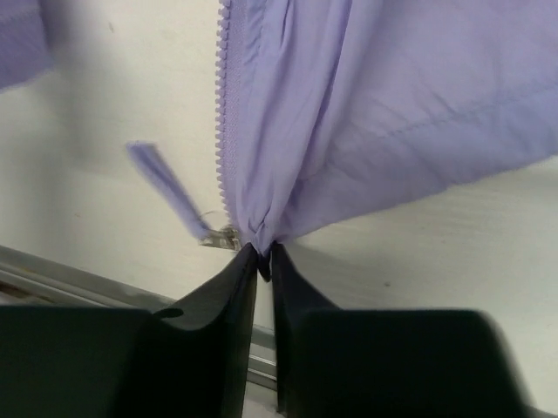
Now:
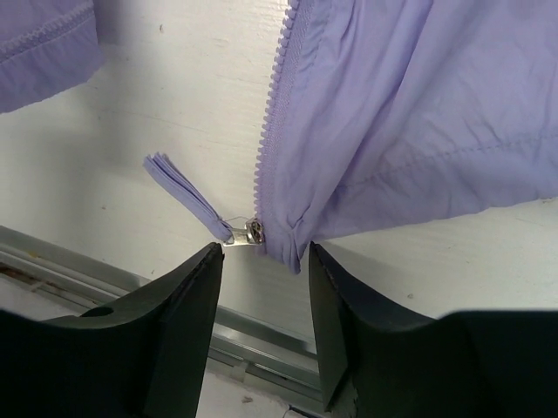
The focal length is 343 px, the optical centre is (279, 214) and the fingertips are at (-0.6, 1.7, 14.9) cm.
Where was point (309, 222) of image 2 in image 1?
[271, 224]
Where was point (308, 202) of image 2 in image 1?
[268, 204]
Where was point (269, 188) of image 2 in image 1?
[232, 194]
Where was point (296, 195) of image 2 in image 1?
[256, 197]
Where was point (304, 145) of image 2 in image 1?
[259, 142]
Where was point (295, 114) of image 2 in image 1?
[246, 111]
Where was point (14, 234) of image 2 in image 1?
[7, 251]
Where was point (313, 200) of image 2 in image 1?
[273, 201]
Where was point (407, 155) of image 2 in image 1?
[357, 138]
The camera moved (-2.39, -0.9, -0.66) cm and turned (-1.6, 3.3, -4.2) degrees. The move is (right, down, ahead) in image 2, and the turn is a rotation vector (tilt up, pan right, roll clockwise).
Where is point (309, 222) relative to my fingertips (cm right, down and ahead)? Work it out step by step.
Match in image 1: (271, 224)
Lens distortion: small
With the camera's turn undone = (271, 224) rotated by (1.6, -3.3, 4.2) degrees = (251, 213)
Shift in x = 251 − 309 = -58 px
Pixels from centre = 251 − 279 = -28 px
Depth = (focal length × move right − pixels from centre × move ahead) / shift = (343 × (-2.39) − (-28) × (-0.66)) / (-58) = (-819.77 − 18.48) / (-58) = -838.25 / (-58) = 14.5 cm
Right of the camera = (x − centre x) × depth / focal length = (309 − 279) × 14.5 / 343 = 1.3 cm
Down from the camera = (y − centre y) × depth / focal length = (222 − 214) × 14.5 / 343 = 0.3 cm
From the fingertips = (right, down, depth) − fingertips = (1.3, 0.3, 14.5) − (-0.6, 1.7, 14.9) = (1.9, -1.4, -0.4) cm
Between the fingers? maybe
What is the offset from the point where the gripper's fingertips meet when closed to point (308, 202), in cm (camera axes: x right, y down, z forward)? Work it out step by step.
Match in image 1: (268, 204)
Lens distortion: small
With the camera's turn undone = (268, 204) rotated by (1.6, -3.3, 4.2) degrees = (249, 193)
Shift in x = 249 − 308 = -59 px
Pixels from centre = 249 − 279 = -30 px
Depth = (focal length × move right − pixels from centre × move ahead) / shift = (343 × (-2.39) − (-30) × (-0.66)) / (-59) = (-819.77 − 19.8) / (-59) = -839.57 / (-59) = 14.2 cm
Right of the camera = (x − centre x) × depth / focal length = (308 − 279) × 14.2 / 343 = 1.2 cm
Down from the camera = (y − centre y) × depth / focal length = (202 − 214) × 14.2 / 343 = -0.5 cm
From the fingertips = (right, down, depth) − fingertips = (1.2, -0.5, 14.2) − (-0.6, 1.7, 14.9) = (1.8, -2.2, -0.7) cm
Between the fingers? no
